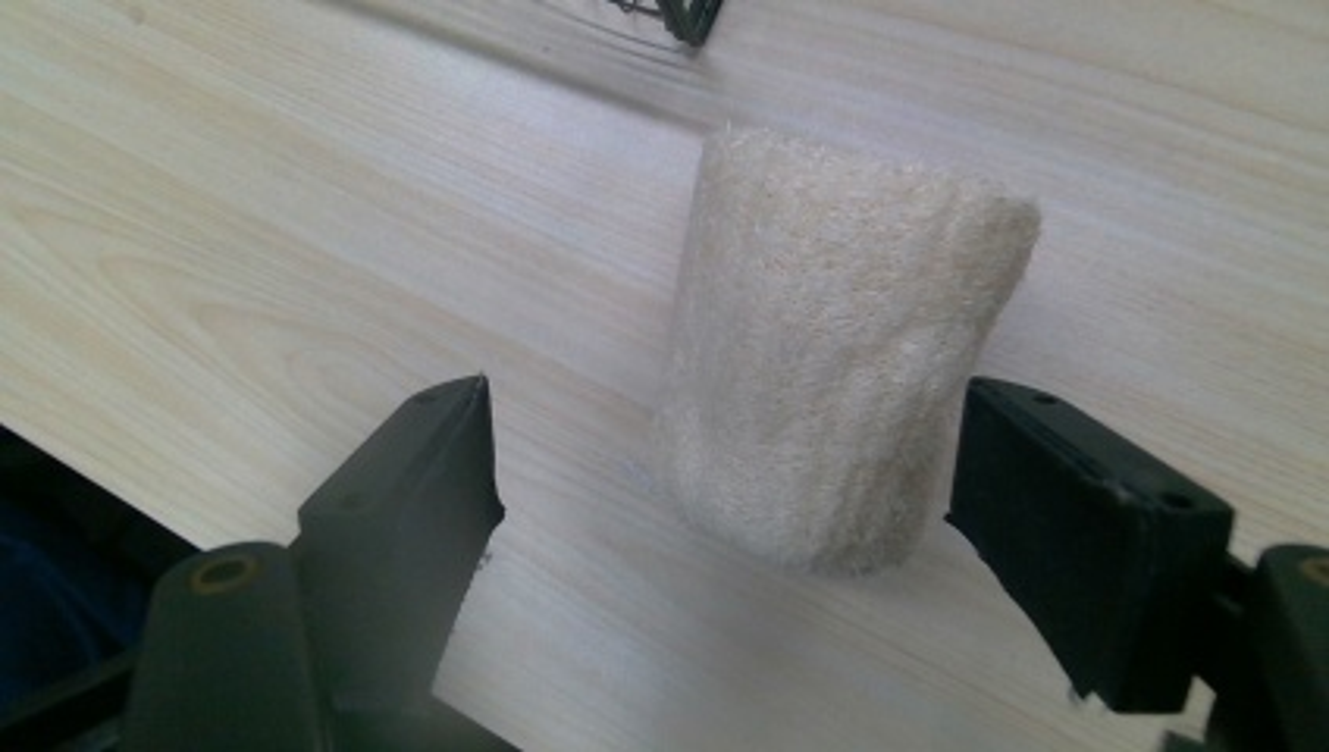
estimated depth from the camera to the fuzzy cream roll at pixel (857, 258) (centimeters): 11.1
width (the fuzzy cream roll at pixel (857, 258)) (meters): 0.054
